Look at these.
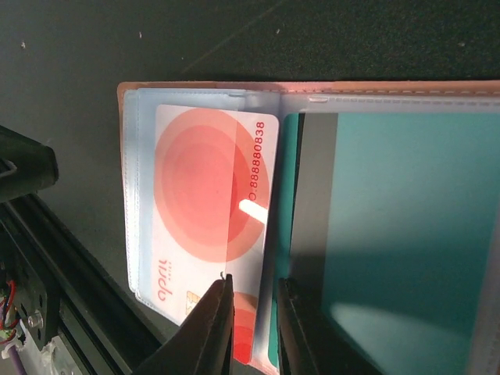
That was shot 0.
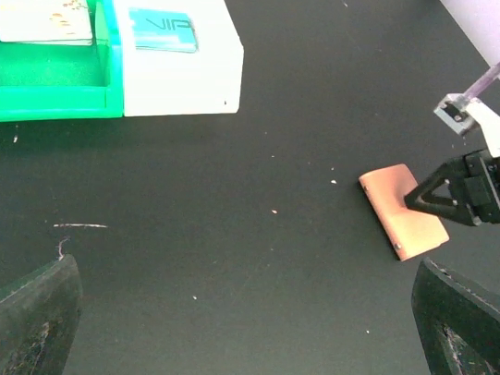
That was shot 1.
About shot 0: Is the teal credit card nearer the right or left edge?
right
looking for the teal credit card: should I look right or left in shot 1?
left
